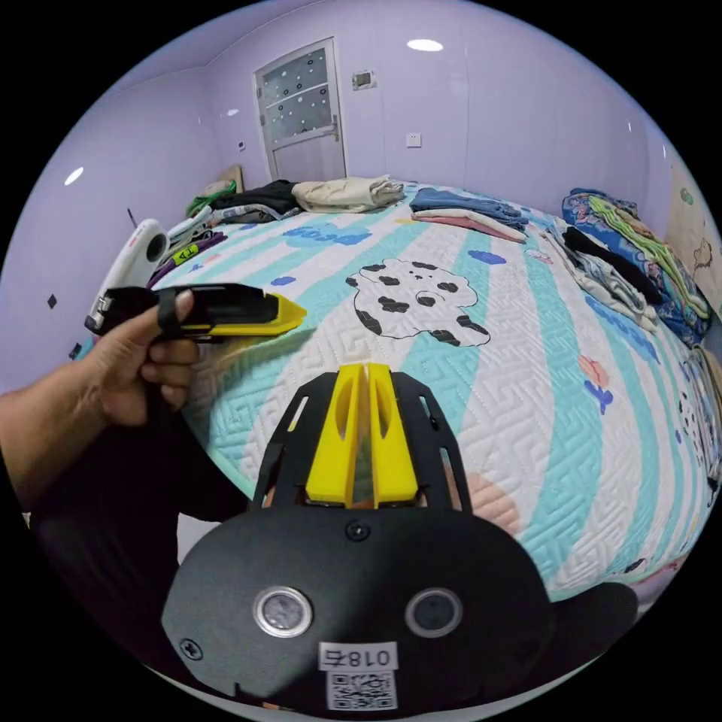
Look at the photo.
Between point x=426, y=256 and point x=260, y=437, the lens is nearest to point x=260, y=437.
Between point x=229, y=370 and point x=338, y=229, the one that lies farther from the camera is point x=338, y=229.
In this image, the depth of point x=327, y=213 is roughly 55.4 centimeters.
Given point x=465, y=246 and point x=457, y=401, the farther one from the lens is point x=465, y=246.
